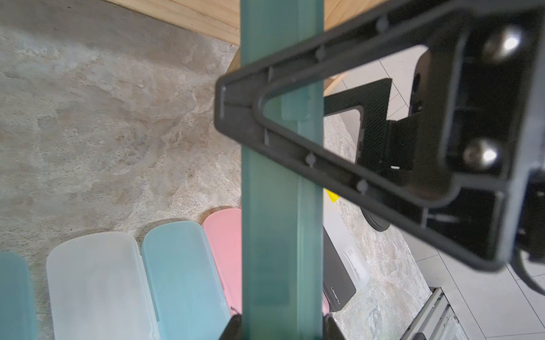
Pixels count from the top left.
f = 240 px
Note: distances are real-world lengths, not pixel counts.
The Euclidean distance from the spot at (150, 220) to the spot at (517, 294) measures 0.791 meters.
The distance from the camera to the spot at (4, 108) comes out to 0.278 meters.
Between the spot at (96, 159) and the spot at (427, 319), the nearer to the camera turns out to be the spot at (96, 159).
